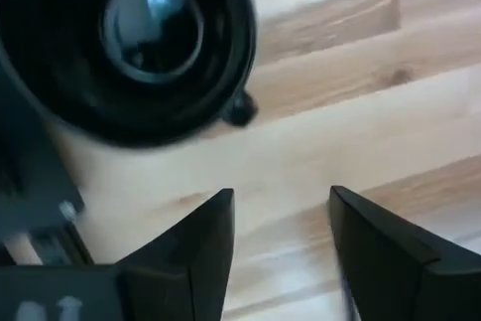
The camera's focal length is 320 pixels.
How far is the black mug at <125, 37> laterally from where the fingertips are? 9.3 cm left.
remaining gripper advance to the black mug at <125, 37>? 12.4 cm.
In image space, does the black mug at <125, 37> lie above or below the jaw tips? Above.
